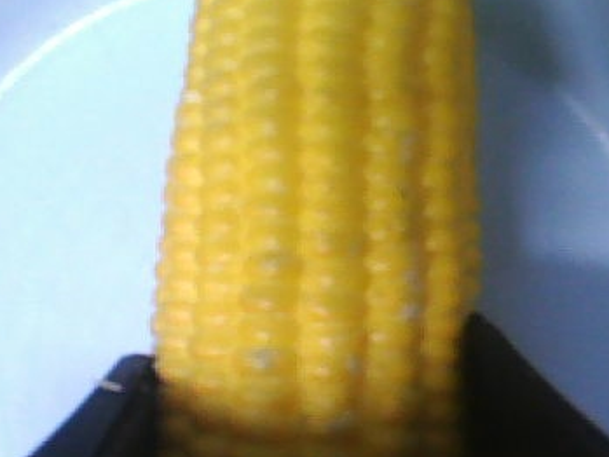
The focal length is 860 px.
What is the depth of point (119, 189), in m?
0.171
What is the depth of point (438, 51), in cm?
11.6
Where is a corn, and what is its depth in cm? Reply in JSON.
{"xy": [316, 274], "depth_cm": 10.4}
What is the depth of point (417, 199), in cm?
11.0
